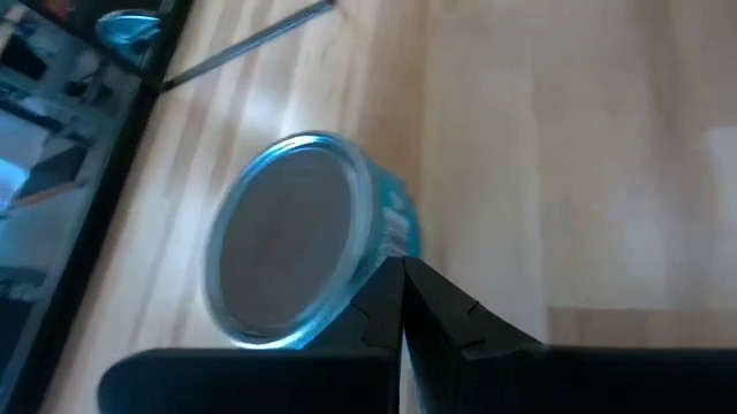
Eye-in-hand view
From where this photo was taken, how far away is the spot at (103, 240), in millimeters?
296
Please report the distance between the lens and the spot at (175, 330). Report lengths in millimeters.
204
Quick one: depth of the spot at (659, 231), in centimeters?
10.1
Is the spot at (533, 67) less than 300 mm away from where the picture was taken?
Yes.
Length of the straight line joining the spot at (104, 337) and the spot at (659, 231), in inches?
11.8
